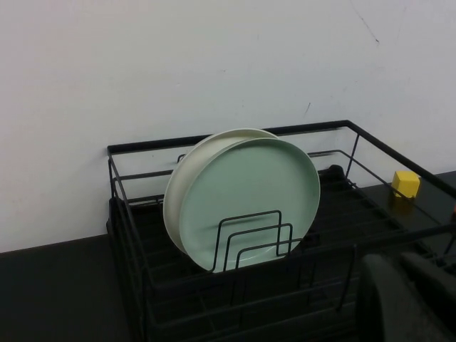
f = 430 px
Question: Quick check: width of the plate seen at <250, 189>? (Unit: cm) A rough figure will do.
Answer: 19 centimetres.

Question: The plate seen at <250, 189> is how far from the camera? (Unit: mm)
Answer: 565 millimetres.

